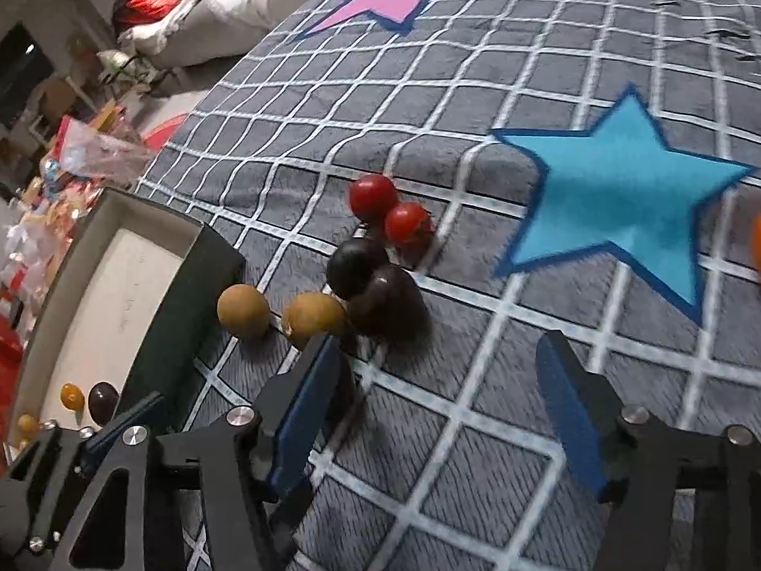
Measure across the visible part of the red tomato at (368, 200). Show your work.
Physical span ≈ 2.2 cm
Endpoints: (355, 214), (389, 180)
Apparent span = √((389 − 355)² + (214 − 180)²) = 48 px
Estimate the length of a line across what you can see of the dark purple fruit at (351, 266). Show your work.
Physical span ≈ 2.7 cm
Endpoints: (331, 289), (375, 241)
Apparent span = √((375 − 331)² + (289 − 241)²) = 65 px
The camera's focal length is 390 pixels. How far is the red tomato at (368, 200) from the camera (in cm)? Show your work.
Depth = focal length × physical span ÷ apparent span = 390 × 2.2 ÷ 48 = 17.9 cm
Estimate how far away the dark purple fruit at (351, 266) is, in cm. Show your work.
Depth = focal length × physical span ÷ apparent span = 390 × 2.7 ÷ 65 = 16.2 cm
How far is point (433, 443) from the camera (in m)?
0.125
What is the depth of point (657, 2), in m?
0.226
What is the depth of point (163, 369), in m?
0.154
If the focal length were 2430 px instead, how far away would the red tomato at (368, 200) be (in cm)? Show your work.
Depth = focal length × physical span ÷ apparent span = 2430 × 2.2 ÷ 48 = 111.4 cm
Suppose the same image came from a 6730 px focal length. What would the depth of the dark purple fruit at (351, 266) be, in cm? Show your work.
Depth = focal length × physical span ÷ apparent span = 6730 × 2.7 ÷ 65 = 279.6 cm
